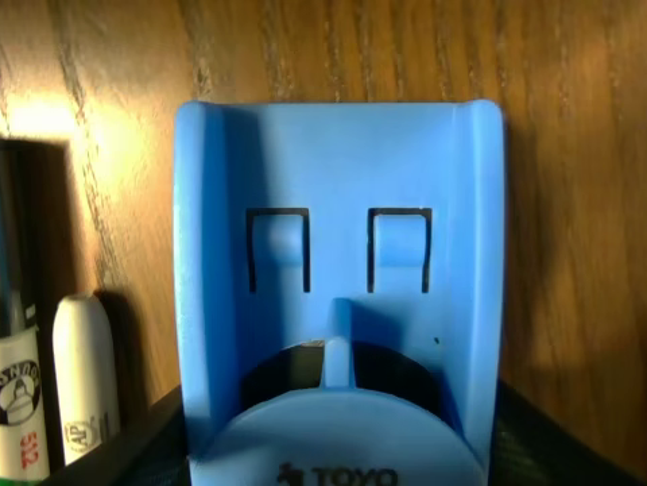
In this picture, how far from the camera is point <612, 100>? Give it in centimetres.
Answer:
8.1 cm
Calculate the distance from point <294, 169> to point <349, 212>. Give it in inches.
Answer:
0.5 in
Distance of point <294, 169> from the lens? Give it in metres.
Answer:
0.077 m
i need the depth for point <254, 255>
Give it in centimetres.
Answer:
8.0 cm
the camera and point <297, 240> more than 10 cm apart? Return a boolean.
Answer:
False
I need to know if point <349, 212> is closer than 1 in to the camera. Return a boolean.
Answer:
False
